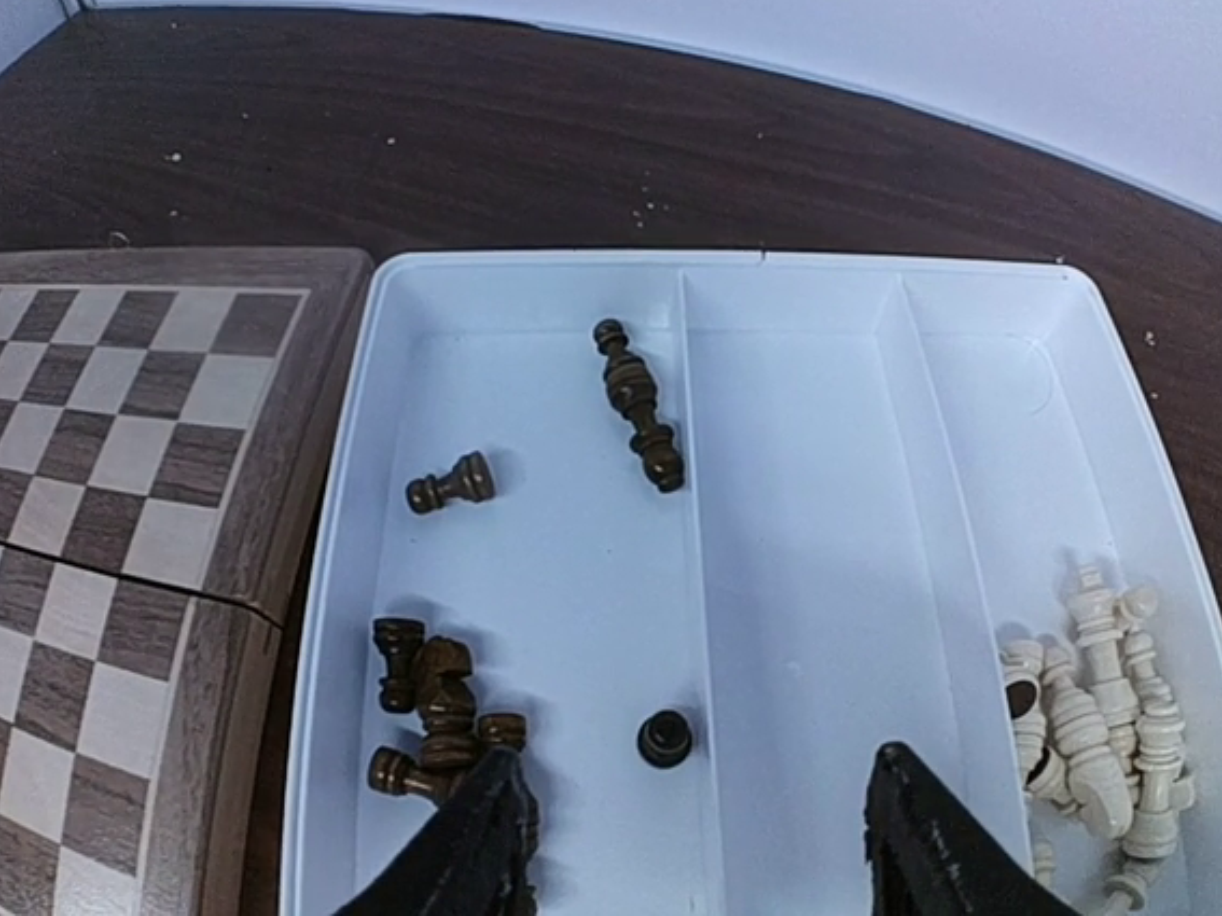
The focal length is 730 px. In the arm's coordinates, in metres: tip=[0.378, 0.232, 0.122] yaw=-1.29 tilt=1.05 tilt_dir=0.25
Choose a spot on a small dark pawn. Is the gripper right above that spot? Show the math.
Small dark pawn: pixel (468, 483)
Where the gripper would land: (677, 820)
Offset right in the picture ≈ -0.066 m
Offset up in the picture ≈ 0.098 m
Picture right, in the arm's axes = (cos(yaw), sin(yaw)) = (cos(-1.29), sin(-1.29)) = (0.277, -0.961)
Picture up, in the arm's axes = (-sin(yaw), cos(yaw)) = (0.961, 0.277)
Move = offset right × picture right + offset up × picture up = -0.066 × (0.277, -0.961) + 0.098 × (0.961, 0.277) = (0.076, 0.091) m
New position = tip + move = (0.378, 0.232) + (0.076, 0.091) = (0.454, 0.323) m
Length of the move = √(0.076² + 0.091²) = 0.119 m
Lined up (within 0.02 m)? 0.119 ≥ 0.02, so no
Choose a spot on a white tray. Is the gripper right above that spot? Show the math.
White tray: pixel (919, 436)
Where the gripper would land: (677, 820)
Offset right in the picture ≈ 0.081 m
Offset up in the picture ≈ 0.119 m
Picture right, in the arm's axes = (cos(yaw), sin(yaw)) = (cos(-1.29), sin(-1.29)) = (0.277, -0.961)
Picture up, in the arm's axes = (-sin(yaw), cos(yaw)) = (0.961, 0.277)
Move = offset right × picture right + offset up × picture up = 0.081 × (0.277, -0.961) + 0.119 × (0.961, 0.277) = (0.137, -0.045) m
New position = tip + move = (0.378, 0.232) + (0.137, -0.045) = (0.515, 0.187) m
Length of the move = √(0.137² + (-0.045)²) = 0.144 m
Lined up (within 0.02 m)? 0.144 ≥ 0.02, so no
